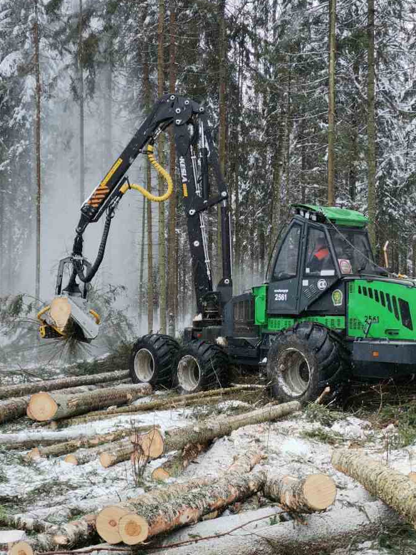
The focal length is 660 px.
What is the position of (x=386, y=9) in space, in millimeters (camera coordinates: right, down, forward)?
(4368, -6495, 16689)

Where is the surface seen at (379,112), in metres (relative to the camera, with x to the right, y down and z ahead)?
(5.32, -5.07, 20.93)

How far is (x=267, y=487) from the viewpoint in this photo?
4.48m

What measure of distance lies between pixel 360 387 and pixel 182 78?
12.4m

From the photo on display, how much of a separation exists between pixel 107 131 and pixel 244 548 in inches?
1094

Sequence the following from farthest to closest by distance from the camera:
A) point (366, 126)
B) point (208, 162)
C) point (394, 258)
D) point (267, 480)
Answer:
point (394, 258)
point (366, 126)
point (208, 162)
point (267, 480)

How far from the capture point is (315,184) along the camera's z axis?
20.8m

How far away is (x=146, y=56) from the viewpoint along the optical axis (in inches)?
762

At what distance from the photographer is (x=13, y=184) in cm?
3125

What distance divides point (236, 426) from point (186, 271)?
66.0 feet

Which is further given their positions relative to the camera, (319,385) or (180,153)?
(180,153)

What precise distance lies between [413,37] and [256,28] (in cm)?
442

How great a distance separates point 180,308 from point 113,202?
19699 mm

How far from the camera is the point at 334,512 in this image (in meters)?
4.19

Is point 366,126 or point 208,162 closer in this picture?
point 208,162

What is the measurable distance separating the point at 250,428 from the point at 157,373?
3722mm

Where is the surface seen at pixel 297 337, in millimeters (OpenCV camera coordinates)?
(1139, 764, 8427)

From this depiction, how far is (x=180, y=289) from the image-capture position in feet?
101

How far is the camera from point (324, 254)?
29.0 feet

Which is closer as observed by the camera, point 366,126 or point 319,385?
point 319,385

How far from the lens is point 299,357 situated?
8672 millimetres

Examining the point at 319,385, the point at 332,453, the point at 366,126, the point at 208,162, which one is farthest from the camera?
the point at 366,126

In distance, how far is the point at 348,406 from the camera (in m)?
8.61
